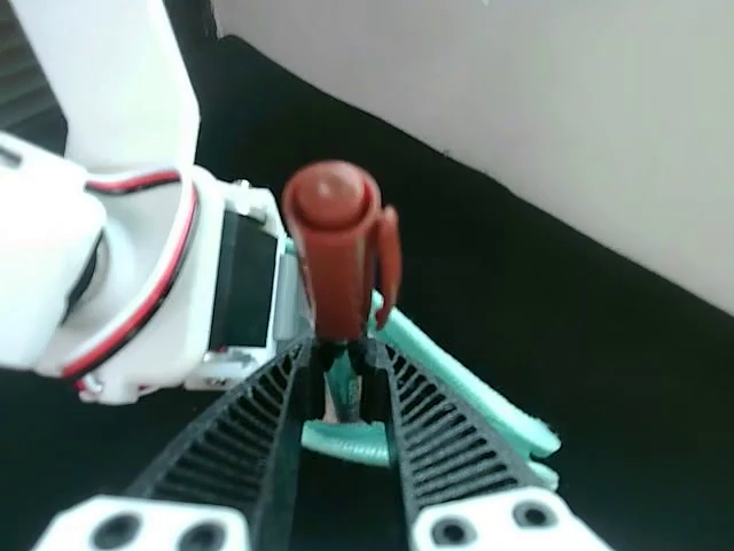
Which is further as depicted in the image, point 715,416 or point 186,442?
point 715,416

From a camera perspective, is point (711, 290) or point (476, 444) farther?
point (711, 290)

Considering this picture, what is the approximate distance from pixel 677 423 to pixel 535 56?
0.270 metres

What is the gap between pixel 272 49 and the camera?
58.0 centimetres

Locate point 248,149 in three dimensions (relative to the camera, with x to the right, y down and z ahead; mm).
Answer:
(-128, -122, 500)

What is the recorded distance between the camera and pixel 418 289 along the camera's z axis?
0.400m

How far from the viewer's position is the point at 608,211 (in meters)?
0.415

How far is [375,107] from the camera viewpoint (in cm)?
52.4

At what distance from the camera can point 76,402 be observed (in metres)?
0.343

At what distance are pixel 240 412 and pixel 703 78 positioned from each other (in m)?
0.342

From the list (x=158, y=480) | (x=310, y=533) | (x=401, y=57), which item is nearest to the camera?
(x=158, y=480)

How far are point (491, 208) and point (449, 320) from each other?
12.5 centimetres

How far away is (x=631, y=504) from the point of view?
1.017 ft

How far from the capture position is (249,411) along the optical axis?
0.103 metres

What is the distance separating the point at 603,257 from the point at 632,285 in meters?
0.031

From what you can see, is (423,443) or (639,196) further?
(639,196)

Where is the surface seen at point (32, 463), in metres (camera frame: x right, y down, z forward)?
(-0.216, 0.116, 0.320)

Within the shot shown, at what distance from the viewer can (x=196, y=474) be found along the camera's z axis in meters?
0.085

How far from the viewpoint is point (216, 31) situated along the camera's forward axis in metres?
0.623

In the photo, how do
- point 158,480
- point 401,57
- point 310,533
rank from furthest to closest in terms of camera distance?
point 401,57 > point 310,533 > point 158,480

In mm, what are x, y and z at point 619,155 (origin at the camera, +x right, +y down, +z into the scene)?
(175, -88, 380)

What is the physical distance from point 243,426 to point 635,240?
0.393 metres

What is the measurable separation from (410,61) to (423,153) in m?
0.083
